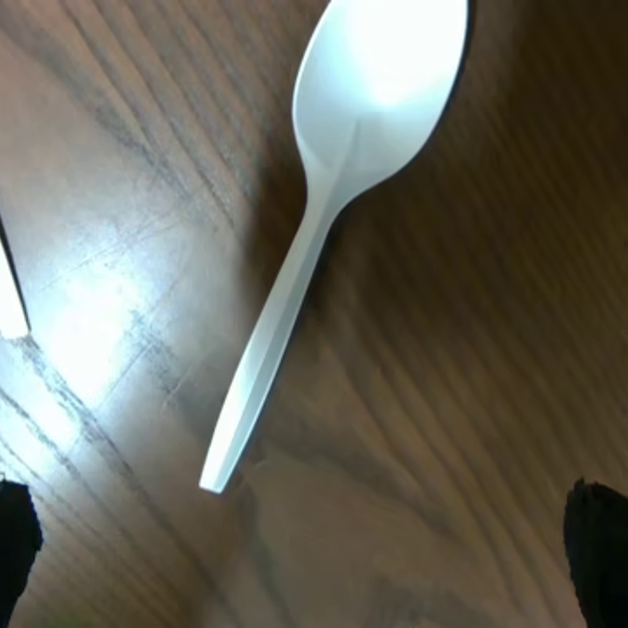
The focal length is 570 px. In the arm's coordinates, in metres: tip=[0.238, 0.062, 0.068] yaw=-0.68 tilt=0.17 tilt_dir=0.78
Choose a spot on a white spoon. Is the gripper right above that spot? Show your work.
White spoon: pixel (332, 208)
Spot straight below the gripper: (286, 349)
Gap right in the image ~ 0.012 m
Gap up in the image ~ 0.043 m
Image right, in the arm's axes = (cos(yaw), sin(yaw)) = (cos(-0.68), sin(-0.68)) = (0.778, -0.629)
Image up, in the arm's axes = (-sin(yaw), cos(yaw)) = (0.629, 0.778)
Move = gap right * image right + gap up * image up = 0.012 * (0.778, -0.629) + 0.043 * (0.629, 0.778) = (0.036, 0.026) m
Goal = tip + move = (0.238, 0.062) + (0.036, 0.026) = (0.274, 0.088) m
Distance to move = sqrt(0.036**2 + 0.026**2) = 0.044 m
Lined up (within 0.02 m)? 0.044 >= 0.02, so no
